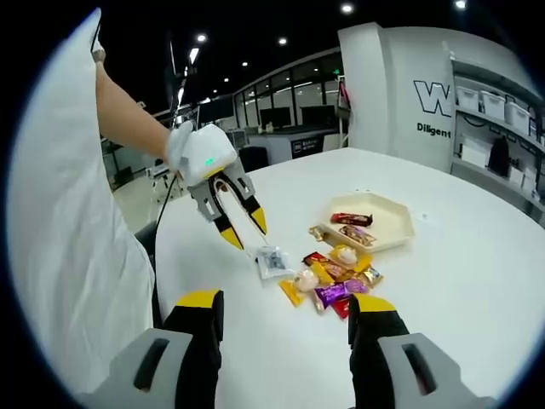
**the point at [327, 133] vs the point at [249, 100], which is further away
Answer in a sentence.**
It's the point at [249, 100].

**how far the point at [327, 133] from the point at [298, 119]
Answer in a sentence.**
I get 1.78 m.

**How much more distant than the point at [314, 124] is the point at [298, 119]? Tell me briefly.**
Approximately 0.85 m.

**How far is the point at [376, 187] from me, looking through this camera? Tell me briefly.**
Approximately 0.54 m.

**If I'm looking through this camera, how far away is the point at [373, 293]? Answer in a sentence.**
It's 0.23 m away.

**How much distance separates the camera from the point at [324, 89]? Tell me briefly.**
Roughly 2.96 m from the viewpoint.

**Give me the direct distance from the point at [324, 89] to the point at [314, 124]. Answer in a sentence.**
They're about 0.92 m apart.

